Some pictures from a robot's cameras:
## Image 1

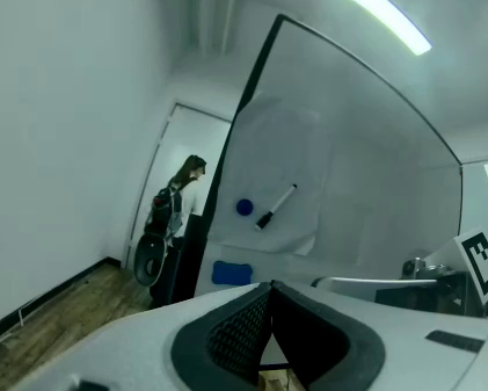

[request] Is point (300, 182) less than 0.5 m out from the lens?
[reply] Yes.
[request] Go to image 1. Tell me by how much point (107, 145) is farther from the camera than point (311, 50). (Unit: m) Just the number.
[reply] 1.15
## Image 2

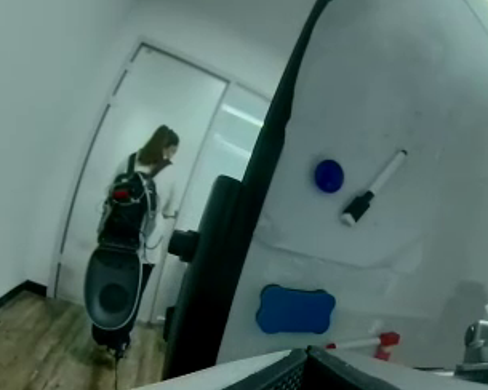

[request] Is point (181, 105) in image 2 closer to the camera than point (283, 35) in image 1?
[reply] No.
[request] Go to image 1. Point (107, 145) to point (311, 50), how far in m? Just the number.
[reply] 1.93
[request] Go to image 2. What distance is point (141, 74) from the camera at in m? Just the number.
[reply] 2.21
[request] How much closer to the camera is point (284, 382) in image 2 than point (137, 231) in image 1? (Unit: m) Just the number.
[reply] 2.16
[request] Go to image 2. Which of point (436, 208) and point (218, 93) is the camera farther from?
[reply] point (218, 93)
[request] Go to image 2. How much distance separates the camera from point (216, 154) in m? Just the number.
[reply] 2.39
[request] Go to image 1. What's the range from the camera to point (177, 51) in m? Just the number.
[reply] 2.12
